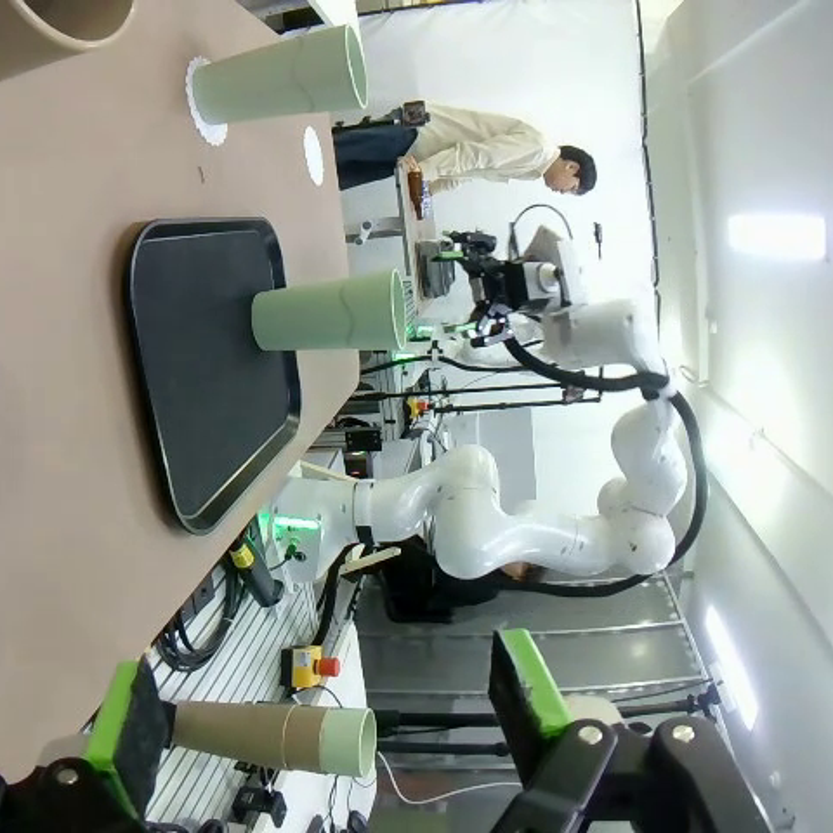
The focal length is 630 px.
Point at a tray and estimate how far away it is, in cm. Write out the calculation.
Location: (209, 365)
Edge pixels: (194, 221), (235, 499)
Span in pixels = sqrt((235 - 194)^2 + (499 - 221)^2) = 281 px
Physical span ≈ 26.3 cm
Depth = focal length * physical span / span in pixels = 630 * 26.3 / 281 = 59.0 cm
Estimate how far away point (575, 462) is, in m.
3.476
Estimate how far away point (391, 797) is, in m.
3.014
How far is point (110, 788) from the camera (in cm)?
8.6
